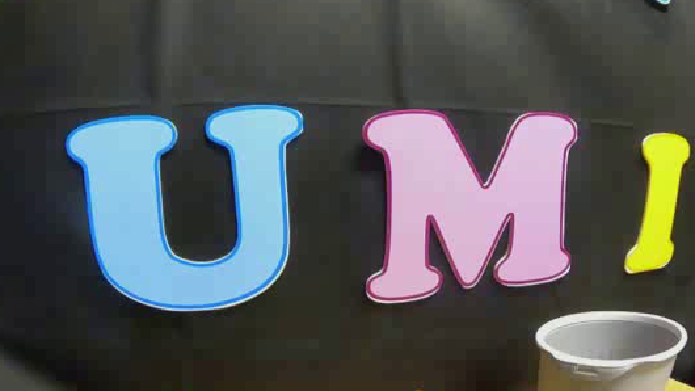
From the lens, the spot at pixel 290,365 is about 22.4 inches away.
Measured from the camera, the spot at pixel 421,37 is 21.3 inches away.
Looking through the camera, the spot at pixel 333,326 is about 22.6 inches away.
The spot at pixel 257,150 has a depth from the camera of 20.5 inches.
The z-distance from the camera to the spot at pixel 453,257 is 23.0 inches.
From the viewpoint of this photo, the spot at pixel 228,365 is 21.9 inches away.
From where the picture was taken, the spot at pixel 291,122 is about 20.7 inches away.
